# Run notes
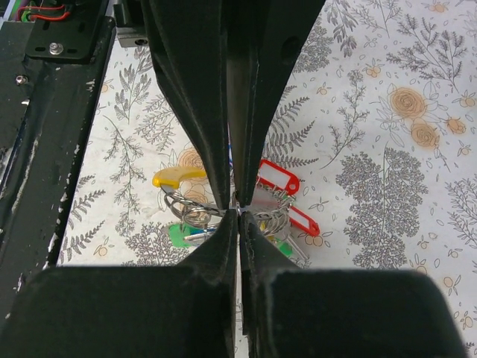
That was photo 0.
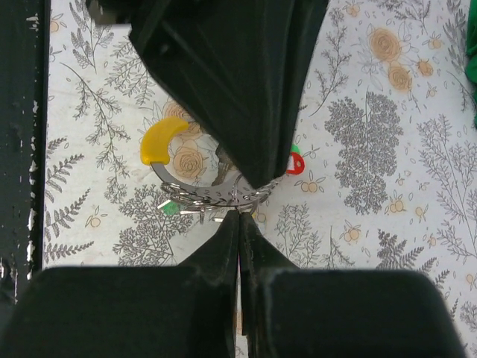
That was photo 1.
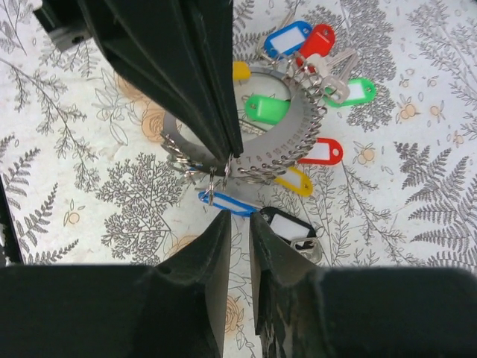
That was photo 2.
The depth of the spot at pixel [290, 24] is 24.6 cm.
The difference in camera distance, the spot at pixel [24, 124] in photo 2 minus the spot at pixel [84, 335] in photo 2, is 17.8 cm.
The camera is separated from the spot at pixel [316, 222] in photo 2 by 22.6 cm.
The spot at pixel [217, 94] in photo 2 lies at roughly 12.7 cm from the camera.
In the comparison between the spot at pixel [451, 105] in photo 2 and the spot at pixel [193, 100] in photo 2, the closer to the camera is the spot at pixel [193, 100] in photo 2.
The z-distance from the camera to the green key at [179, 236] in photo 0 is 25.8 cm.
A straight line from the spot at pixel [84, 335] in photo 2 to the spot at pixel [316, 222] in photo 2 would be 21.0 cm long.
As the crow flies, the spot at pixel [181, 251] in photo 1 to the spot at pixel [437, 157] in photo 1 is 28.4 cm.
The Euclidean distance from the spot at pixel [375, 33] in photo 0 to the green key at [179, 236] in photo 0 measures 32.4 cm.
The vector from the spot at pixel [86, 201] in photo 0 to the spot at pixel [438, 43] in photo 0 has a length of 42.8 cm.
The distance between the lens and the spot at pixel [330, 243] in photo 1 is 27.2 cm.
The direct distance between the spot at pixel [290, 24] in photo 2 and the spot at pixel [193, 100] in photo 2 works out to 17.1 cm.
